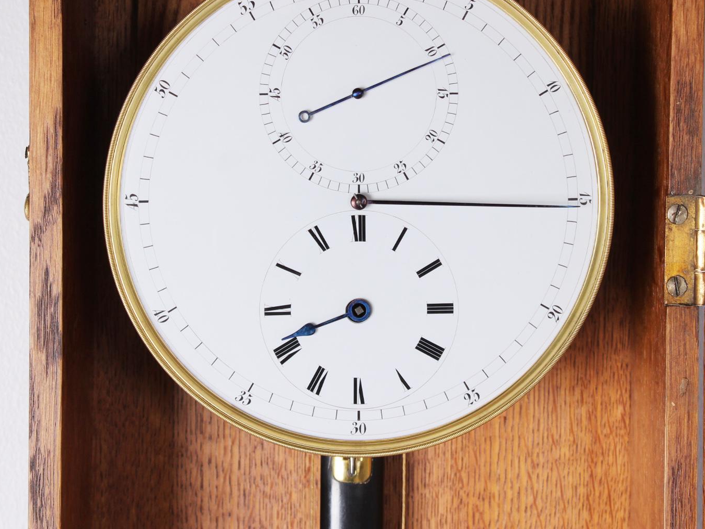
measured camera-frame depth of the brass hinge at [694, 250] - 59.2 cm
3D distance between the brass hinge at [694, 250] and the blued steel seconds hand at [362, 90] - 18.3 cm
